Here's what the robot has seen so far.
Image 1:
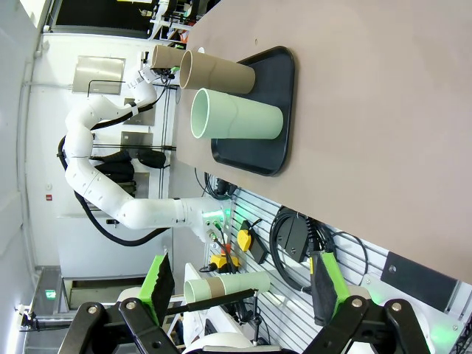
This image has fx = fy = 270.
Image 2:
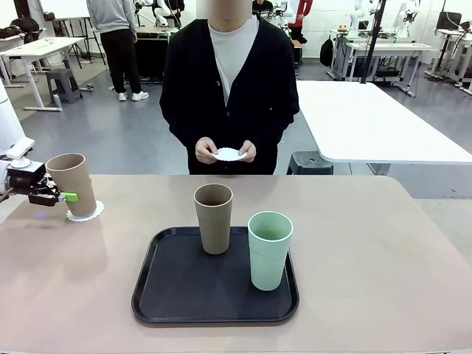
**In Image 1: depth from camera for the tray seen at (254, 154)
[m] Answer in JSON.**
{"result_m": 0.59}

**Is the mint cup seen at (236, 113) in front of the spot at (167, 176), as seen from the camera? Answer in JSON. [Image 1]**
{"result": true}

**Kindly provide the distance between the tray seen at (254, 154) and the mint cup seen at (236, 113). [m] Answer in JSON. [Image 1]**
{"result_m": 0.16}

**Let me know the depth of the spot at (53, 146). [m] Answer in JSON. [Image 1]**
{"result_m": 3.40}

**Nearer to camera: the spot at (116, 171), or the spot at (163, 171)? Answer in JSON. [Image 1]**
{"result": "spot at (116, 171)"}

